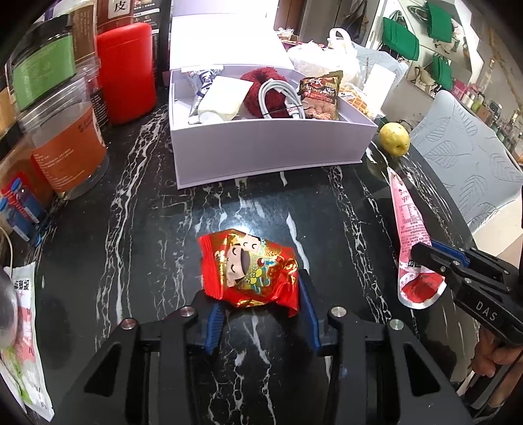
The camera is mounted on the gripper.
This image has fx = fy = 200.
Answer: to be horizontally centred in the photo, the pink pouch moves left.
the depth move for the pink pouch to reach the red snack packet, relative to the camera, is closer
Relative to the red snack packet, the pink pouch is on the right in the image.
